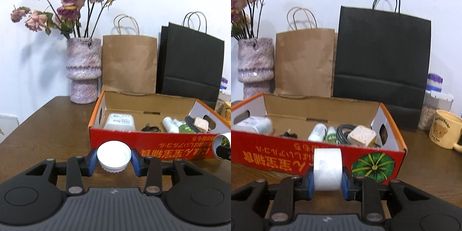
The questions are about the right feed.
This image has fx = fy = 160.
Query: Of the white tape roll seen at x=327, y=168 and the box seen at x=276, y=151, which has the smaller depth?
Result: The white tape roll
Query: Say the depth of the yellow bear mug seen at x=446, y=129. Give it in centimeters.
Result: 32.6cm
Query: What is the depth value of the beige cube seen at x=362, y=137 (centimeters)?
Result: 28.9cm
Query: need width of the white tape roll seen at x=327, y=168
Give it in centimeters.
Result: 2.3cm
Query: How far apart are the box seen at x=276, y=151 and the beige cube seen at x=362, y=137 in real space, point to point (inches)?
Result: 6.1in
